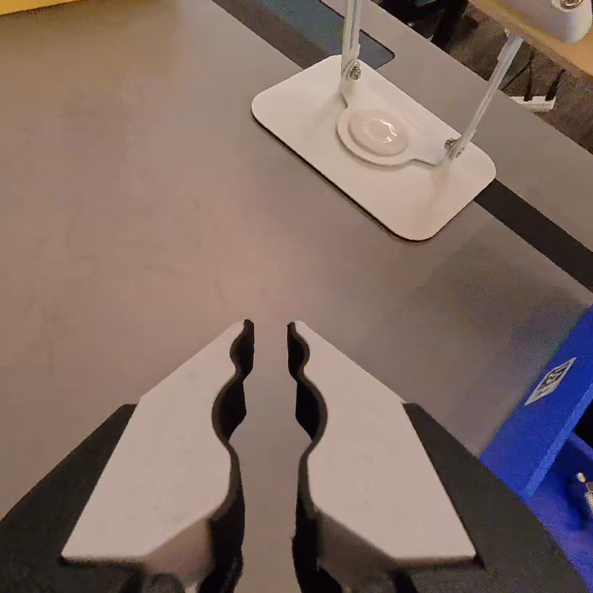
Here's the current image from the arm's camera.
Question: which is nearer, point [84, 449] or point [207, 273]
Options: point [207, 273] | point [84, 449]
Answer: point [84, 449]

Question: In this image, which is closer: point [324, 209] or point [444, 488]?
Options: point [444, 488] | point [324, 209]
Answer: point [444, 488]

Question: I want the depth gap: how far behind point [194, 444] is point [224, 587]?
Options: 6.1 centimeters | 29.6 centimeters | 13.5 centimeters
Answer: 13.5 centimeters

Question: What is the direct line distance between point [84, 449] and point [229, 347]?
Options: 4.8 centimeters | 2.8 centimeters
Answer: 4.8 centimeters

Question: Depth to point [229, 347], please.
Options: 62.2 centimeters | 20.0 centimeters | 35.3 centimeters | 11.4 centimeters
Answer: 11.4 centimeters

